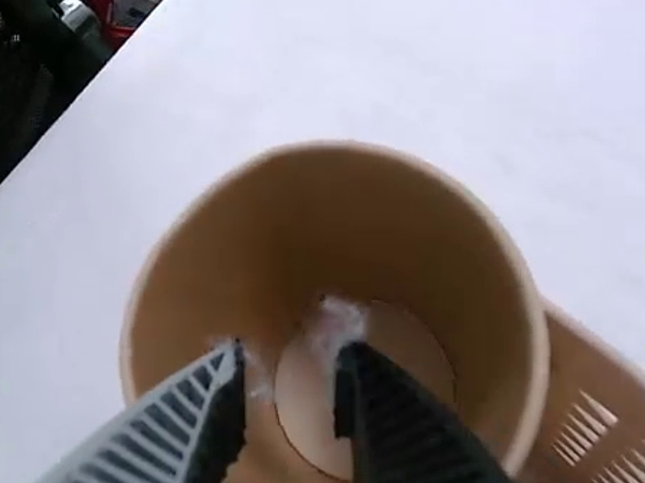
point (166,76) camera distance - 398 mm
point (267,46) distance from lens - 385 mm
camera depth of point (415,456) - 99 mm
